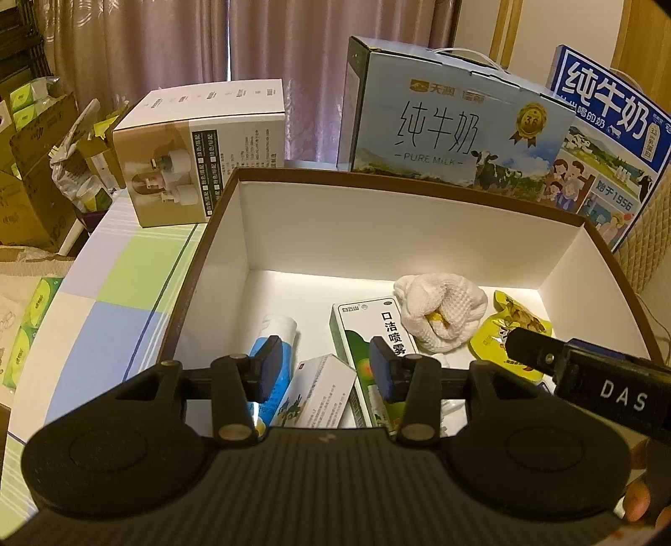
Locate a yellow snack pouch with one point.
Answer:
(510, 332)

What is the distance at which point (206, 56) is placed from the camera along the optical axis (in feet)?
3.08

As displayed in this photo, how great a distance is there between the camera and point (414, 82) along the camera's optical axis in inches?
9.88

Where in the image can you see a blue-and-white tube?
[275, 332]

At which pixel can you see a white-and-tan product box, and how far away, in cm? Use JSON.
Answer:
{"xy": [197, 156], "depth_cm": 28.0}

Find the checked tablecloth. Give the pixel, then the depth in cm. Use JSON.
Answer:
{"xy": [109, 303], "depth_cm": 26.2}

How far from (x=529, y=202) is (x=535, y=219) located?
21 millimetres

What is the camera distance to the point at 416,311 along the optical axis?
23.3 cm

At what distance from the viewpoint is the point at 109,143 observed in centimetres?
61.7

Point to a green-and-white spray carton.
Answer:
(378,332)

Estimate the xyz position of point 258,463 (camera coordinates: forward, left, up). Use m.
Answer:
(0.051, 0.014, -0.037)

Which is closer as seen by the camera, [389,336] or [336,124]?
[389,336]

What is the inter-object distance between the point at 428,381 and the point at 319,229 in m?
0.20

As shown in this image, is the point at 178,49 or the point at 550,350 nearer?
the point at 550,350

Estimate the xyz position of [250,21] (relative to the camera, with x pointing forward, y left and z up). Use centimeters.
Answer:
(87.1, 29.2, 91.6)

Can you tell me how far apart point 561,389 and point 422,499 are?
114 mm

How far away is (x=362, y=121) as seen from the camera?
0.28 metres

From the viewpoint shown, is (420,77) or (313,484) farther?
(420,77)

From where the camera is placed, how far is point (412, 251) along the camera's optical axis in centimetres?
28.2

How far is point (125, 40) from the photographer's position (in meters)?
0.81

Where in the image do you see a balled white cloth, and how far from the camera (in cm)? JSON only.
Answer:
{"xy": [440, 311], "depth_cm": 24.7}

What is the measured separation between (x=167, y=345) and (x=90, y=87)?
1524 millimetres

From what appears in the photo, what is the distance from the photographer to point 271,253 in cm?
28.9
